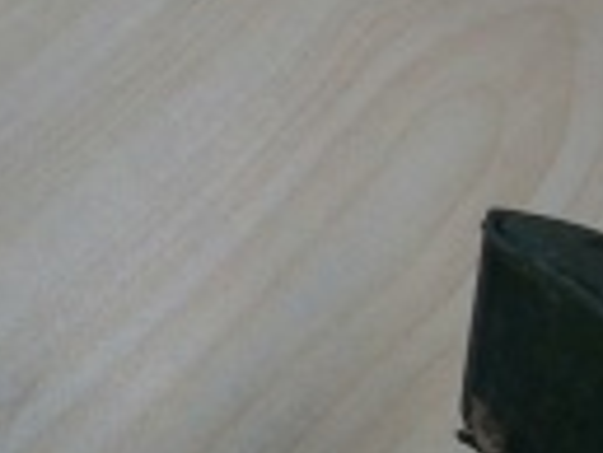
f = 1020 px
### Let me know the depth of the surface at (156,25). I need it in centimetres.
~16.1cm

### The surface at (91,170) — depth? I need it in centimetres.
~14.4cm

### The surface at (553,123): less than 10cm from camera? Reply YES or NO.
NO

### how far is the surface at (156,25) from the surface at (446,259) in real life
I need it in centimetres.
~5.7cm

